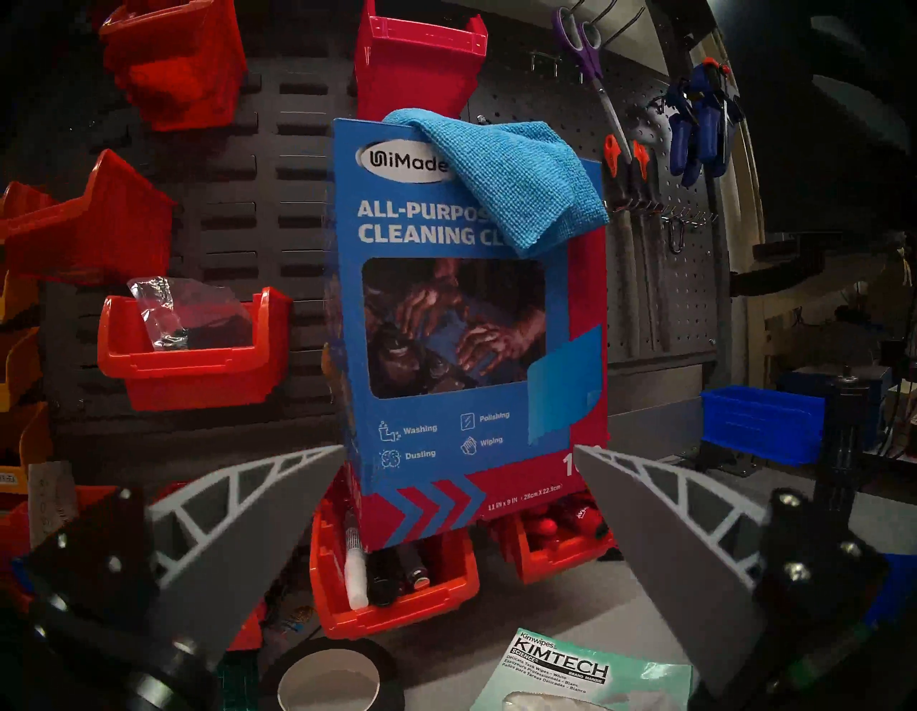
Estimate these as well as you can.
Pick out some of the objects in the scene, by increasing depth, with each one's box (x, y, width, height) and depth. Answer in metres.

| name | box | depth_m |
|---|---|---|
| blue microfiber cloth | [383, 109, 225, 148] | 0.178 |
| green Kimtech wipes box | [471, 628, 221, 83] | 0.184 |
| red plastic bin | [97, 287, 195, 124] | 0.186 |
| clear plastic bag | [128, 277, 125, 74] | 0.211 |
| red plastic bin | [310, 500, 169, 139] | 0.234 |
| red plastic bin | [491, 513, 125, 71] | 0.252 |
| red plastic bin | [355, 0, 133, 121] | 0.255 |
| purple scissors | [552, 0, 80, 164] | 0.347 |
| blue plastic bin | [701, 386, 124, 80] | 0.393 |

